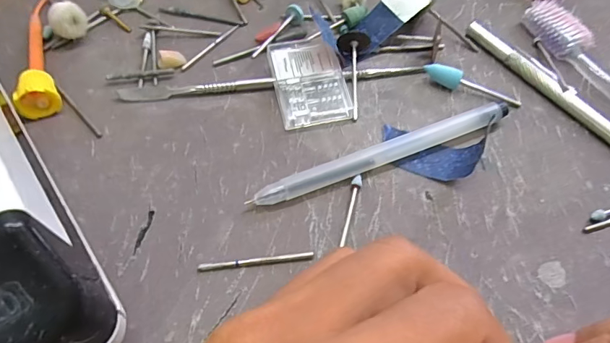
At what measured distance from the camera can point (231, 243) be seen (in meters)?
0.171

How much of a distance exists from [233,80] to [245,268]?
97mm

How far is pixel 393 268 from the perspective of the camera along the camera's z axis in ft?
0.375

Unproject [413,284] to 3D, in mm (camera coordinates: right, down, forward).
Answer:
(29, 31, 117)

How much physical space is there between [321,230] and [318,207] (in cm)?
1.1

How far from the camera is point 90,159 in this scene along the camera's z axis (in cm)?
18.9

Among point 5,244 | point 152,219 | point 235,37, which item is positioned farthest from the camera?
point 235,37

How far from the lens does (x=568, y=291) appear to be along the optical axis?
0.546ft

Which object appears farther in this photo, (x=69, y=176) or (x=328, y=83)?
(x=328, y=83)

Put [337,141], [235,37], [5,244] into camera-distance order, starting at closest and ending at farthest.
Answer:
[5,244], [337,141], [235,37]

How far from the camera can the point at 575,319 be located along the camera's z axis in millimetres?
162

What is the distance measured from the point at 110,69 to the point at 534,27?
22.9 cm

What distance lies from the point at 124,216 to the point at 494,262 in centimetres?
14.9

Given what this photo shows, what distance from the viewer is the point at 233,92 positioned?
0.212m

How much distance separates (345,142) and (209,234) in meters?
0.074

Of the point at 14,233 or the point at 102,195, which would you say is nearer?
the point at 14,233

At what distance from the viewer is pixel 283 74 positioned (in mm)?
209

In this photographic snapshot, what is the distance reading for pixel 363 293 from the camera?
0.108 meters

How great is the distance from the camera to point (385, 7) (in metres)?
0.232

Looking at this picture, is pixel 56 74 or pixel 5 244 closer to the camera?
pixel 5 244

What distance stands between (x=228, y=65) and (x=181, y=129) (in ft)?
0.152

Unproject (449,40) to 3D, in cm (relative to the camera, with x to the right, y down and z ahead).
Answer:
(8.0, -7.3, 24.0)

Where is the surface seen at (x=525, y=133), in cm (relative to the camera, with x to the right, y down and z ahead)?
(10.6, -1.8, 20.8)
